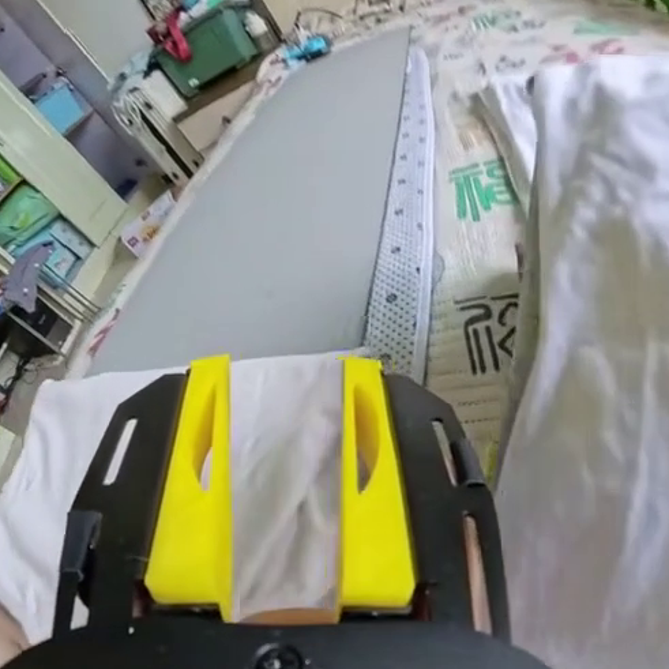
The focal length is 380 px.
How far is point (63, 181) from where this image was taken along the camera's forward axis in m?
2.196

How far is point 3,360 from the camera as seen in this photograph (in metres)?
2.121

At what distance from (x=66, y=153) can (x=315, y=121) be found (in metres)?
2.460

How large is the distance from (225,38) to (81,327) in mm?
1987

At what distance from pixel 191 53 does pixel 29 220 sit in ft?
4.935

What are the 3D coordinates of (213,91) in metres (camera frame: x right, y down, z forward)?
(-0.651, -1.413, 1.907)

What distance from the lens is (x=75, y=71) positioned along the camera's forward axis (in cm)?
209.5

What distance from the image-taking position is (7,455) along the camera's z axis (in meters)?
1.723

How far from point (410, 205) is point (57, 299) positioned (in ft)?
8.141

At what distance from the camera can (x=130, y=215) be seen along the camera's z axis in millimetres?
2716

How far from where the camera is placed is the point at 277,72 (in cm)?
151.7

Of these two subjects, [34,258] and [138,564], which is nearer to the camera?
[138,564]

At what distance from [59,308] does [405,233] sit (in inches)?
98.90

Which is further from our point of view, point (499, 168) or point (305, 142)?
point (305, 142)

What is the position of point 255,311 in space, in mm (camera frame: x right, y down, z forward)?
(-103, -31, 495)

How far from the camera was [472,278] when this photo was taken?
15.50 inches

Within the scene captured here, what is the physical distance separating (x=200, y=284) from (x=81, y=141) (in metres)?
2.952

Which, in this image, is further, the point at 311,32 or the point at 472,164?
the point at 311,32

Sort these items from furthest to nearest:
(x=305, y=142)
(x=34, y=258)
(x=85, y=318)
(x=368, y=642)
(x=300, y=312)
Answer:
(x=85, y=318) > (x=34, y=258) > (x=305, y=142) > (x=300, y=312) > (x=368, y=642)

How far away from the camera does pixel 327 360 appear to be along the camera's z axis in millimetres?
360

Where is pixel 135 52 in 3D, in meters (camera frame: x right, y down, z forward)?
(-1.264, -1.960, 1.993)

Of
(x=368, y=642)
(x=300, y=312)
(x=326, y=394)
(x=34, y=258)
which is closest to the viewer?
(x=368, y=642)

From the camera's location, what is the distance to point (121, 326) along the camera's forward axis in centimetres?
66.1
